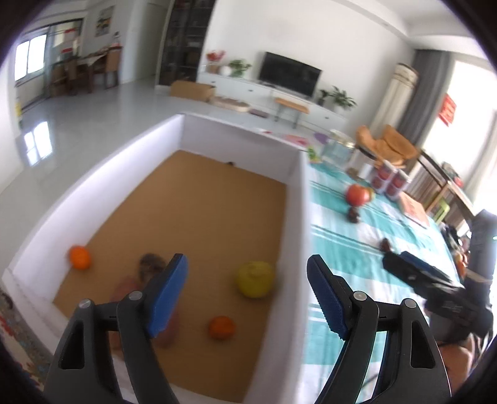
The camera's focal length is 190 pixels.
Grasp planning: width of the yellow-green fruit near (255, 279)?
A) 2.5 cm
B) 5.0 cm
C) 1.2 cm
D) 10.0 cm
B)
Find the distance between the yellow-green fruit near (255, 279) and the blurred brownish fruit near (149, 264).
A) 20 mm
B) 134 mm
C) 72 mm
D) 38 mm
B)
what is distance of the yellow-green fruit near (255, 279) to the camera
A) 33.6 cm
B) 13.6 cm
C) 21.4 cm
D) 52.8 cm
C)
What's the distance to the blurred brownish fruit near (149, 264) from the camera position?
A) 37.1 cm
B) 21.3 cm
B)
